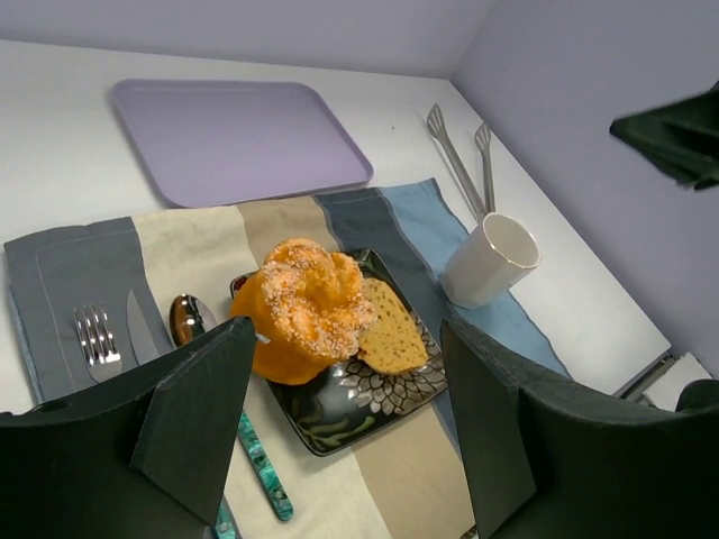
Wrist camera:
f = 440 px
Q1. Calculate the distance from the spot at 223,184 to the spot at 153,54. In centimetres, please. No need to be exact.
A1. ~26 centimetres

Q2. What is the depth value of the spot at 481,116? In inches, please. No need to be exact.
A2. ~37 inches

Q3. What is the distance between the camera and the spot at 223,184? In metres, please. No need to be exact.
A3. ~0.52 metres

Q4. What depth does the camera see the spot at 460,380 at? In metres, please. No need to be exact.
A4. ~0.12 metres

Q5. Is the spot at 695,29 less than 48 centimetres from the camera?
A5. no

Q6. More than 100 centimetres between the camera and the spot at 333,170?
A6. no

